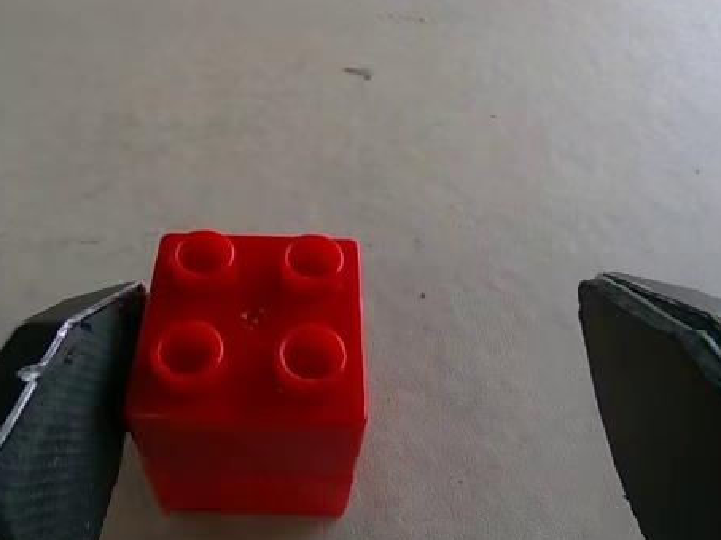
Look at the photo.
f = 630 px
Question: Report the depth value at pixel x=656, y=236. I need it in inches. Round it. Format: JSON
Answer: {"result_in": 6}

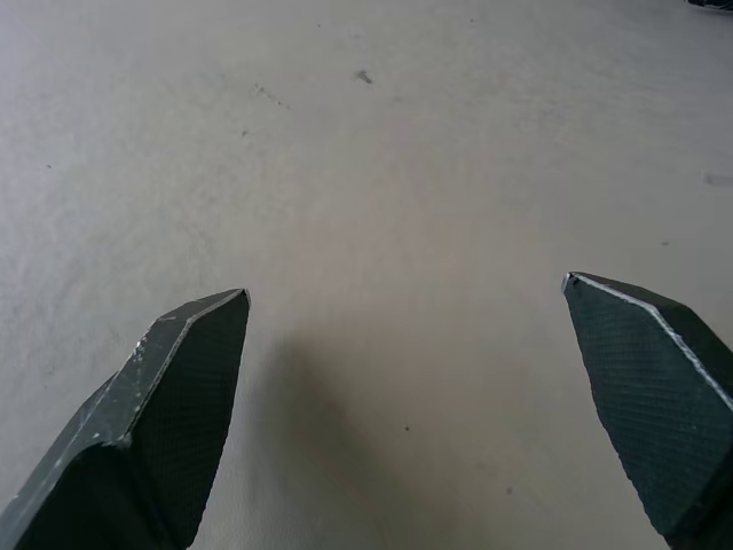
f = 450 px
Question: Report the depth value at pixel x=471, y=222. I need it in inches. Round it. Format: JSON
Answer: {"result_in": 5}

